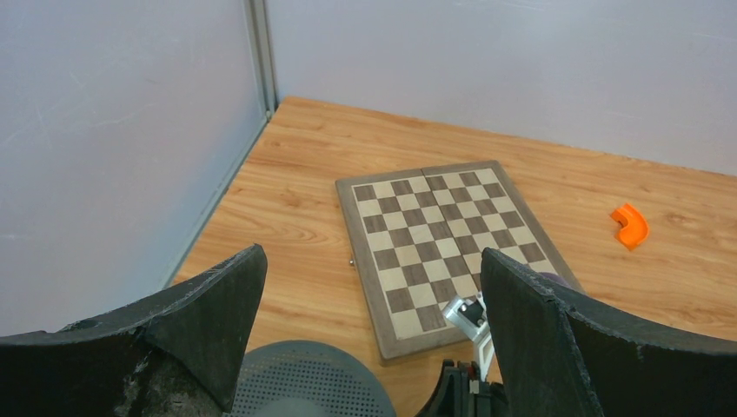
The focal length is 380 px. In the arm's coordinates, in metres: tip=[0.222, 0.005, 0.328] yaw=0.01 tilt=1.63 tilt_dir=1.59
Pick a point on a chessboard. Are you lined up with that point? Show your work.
Chessboard: pixel (426, 215)
Going straight down, the gripper lands: below the image
Offset right in the image ~ 0.098 m
Offset up in the image ~ 0.284 m
Image right, in the arm's axes = (cos(yaw), sin(yaw)) = (cos(0.01), sin(0.01)) = (1.000, 0.010)
Image up, in the arm's axes = (-sin(yaw), cos(yaw)) = (-0.010, 1.000)
Move = offset right * image right + offset up * image up = 0.098 * (1.000, 0.010) + 0.284 * (-0.010, 1.000) = (0.095, 0.285) m
Target = tip + move = (0.222, 0.005) + (0.095, 0.285) = (0.317, 0.290) m
Distance to move = sqrt(0.095**2 + 0.285**2) = 0.300 m
Lined up (within 0.02 m)? 0.300 >= 0.02, so no
